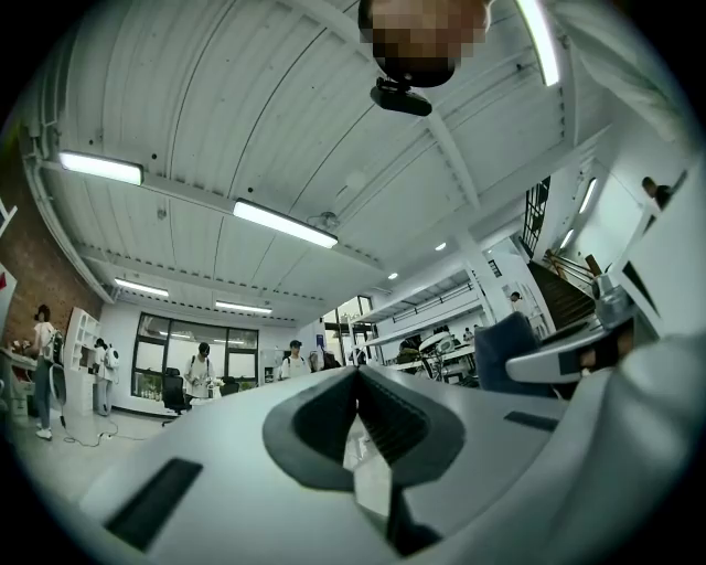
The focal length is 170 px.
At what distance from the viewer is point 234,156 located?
1160 millimetres

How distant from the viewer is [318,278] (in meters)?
3.400

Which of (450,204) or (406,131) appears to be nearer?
(406,131)

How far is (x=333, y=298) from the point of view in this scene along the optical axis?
4.225 meters

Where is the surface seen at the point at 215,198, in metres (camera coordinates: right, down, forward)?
(-1.505, -0.933, 1.396)

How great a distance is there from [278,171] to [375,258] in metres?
2.169

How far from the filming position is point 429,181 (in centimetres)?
177.6

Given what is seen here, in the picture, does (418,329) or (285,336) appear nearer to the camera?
(418,329)

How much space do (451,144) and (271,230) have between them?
2.338 m

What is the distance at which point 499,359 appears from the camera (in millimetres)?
124

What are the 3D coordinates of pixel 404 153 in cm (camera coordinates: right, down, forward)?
(53.9, -136.3, 145.4)

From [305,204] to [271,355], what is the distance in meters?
4.321

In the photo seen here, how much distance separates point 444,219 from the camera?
238.4 centimetres

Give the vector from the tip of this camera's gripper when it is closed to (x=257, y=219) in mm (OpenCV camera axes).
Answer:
(-957, -691, 1353)

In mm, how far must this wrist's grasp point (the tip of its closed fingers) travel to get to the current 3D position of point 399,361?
2535

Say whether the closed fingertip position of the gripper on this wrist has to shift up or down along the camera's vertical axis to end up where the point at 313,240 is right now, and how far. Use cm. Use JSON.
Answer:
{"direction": "up", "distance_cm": 56.1}

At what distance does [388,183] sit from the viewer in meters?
1.770

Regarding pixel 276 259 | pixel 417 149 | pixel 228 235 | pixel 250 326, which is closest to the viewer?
pixel 417 149

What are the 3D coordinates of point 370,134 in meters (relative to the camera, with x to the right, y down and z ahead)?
(0.160, -1.406, 1.253)

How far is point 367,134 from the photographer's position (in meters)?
1.251

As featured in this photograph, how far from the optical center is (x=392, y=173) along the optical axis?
1.656 metres

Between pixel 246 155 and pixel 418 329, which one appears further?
pixel 418 329

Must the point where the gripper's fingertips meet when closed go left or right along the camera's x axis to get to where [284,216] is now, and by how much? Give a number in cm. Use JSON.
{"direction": "left", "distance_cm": 70.5}

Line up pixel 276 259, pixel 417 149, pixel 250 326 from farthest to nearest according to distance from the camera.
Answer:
1. pixel 250 326
2. pixel 276 259
3. pixel 417 149

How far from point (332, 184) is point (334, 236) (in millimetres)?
601

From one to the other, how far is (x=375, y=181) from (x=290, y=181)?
94.4 cm

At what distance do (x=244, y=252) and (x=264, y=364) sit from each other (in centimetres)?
339.1
